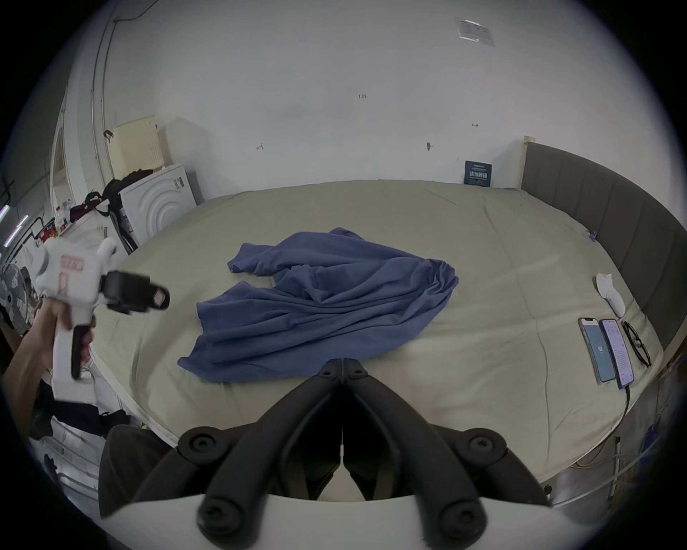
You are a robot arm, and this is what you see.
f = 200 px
If you stretched a string from pixel column 411, row 234 straight to pixel column 488, row 216, how long would it be?
=> 31.0 centimetres.
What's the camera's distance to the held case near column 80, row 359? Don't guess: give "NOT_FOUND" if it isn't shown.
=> NOT_FOUND
Where in the image do you see the shirt, and how far from the camera (in cm)? Don't guess: give "NOT_FOUND" if it isn't shown.
=> column 327, row 298, 29.0 centimetres
